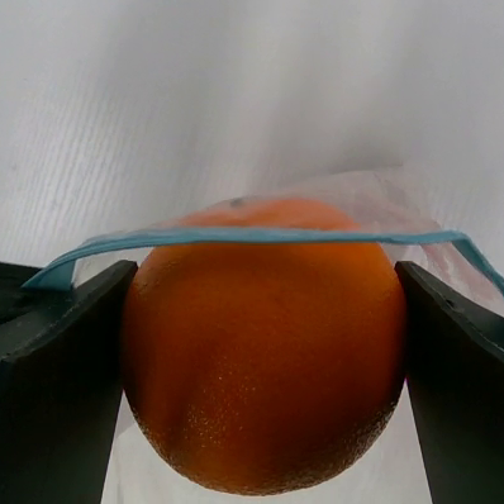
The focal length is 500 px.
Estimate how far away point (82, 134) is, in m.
0.28
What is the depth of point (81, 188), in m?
0.28
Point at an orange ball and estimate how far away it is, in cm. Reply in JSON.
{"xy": [265, 385], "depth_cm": 10.1}
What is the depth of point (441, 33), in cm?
26.6
